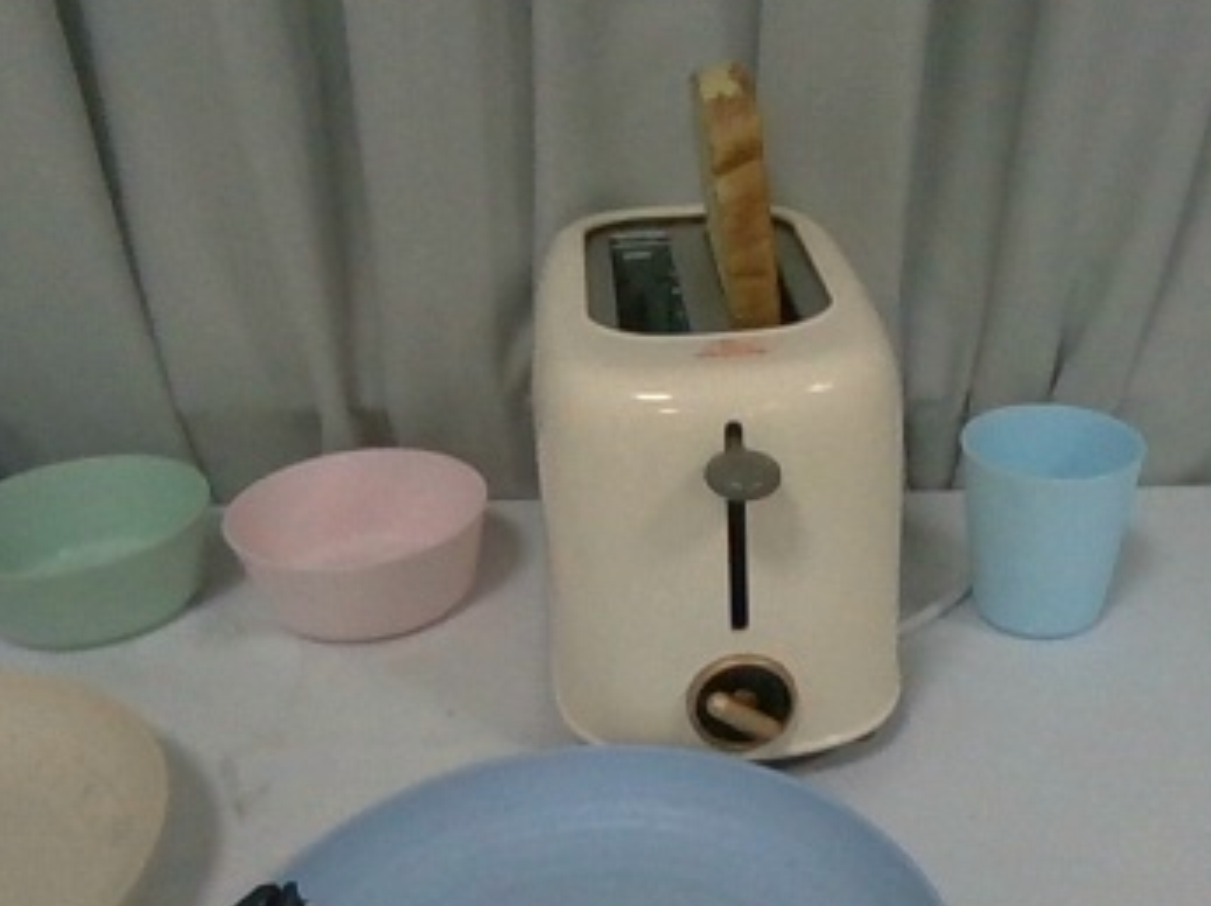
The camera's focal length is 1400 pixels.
Operator: Longest visible extent of the blue cup at 1055,526?
[A] 6.2 cm
[B] 10.4 cm
Robot: [B]
Operator: gripper aperture needed for the blue cup at 1055,526?
[A] 6.6 cm
[B] 10.7 cm
Robot: [A]
Operator: Exceeds 5 cm in width: the toaster at 719,466?
[A] Yes
[B] No
Robot: [A]
Operator: What's the distance from my viewpoint to the toaster at 719,466?
[A] 44.5 cm
[B] 71.4 cm
Robot: [A]
